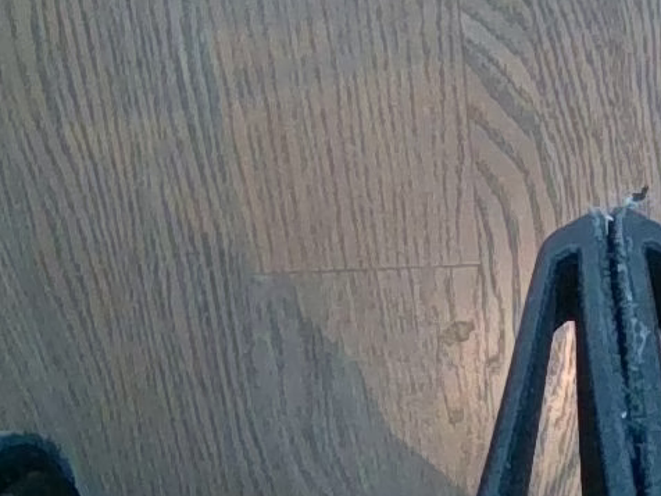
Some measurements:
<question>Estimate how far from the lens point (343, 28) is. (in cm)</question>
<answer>44.0 centimeters</answer>
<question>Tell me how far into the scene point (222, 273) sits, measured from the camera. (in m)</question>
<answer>0.508 meters</answer>
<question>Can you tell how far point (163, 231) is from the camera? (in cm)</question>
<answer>50.7 centimeters</answer>
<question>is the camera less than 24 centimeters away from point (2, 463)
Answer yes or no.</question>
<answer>No</answer>
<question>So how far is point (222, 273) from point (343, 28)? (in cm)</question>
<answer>15.1 centimeters</answer>
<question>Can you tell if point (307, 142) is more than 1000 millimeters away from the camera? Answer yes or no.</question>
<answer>No</answer>
